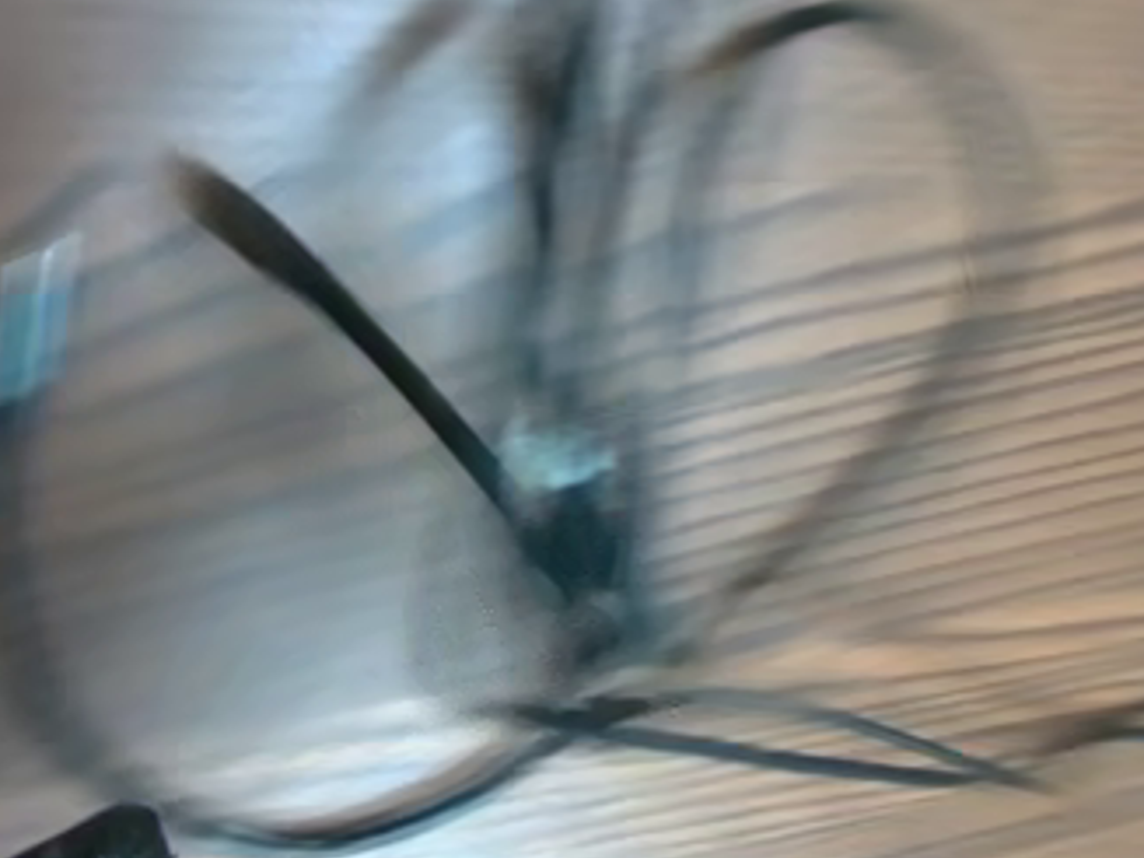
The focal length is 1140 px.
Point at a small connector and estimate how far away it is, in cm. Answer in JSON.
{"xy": [33, 288], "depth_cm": 21.2}
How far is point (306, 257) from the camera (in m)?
0.231
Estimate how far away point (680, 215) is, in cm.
26.2
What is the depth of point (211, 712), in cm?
24.5
